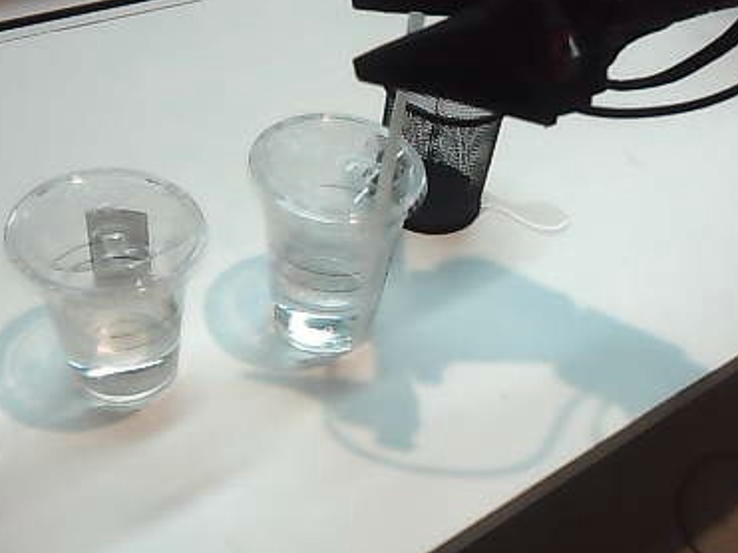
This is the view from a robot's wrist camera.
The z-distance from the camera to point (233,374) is 21 in.
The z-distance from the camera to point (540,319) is 24 in.
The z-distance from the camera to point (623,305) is 25 in.
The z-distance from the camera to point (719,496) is 53 in.
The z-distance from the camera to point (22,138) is 27 in.
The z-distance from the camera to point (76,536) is 18 in.
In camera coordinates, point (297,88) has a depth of 30 in.
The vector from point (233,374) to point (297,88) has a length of 12 in.
